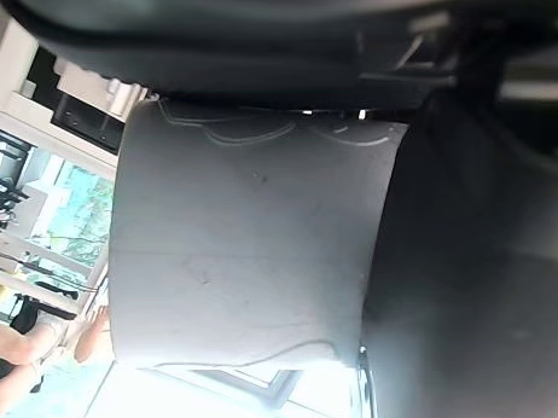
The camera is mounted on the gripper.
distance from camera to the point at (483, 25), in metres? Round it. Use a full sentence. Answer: From the viewpoint of this photo, the point at (483, 25) is 0.05 m away.
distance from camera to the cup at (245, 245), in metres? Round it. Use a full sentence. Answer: From the viewpoint of this photo, the cup at (245, 245) is 0.07 m away.
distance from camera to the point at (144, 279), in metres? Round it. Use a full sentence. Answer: From the viewpoint of this photo, the point at (144, 279) is 0.07 m away.
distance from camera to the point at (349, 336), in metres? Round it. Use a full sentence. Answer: From the viewpoint of this photo, the point at (349, 336) is 0.07 m away.
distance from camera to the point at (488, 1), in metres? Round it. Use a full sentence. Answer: From the viewpoint of this photo, the point at (488, 1) is 0.04 m away.
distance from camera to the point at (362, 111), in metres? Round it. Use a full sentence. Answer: From the viewpoint of this photo, the point at (362, 111) is 0.08 m away.
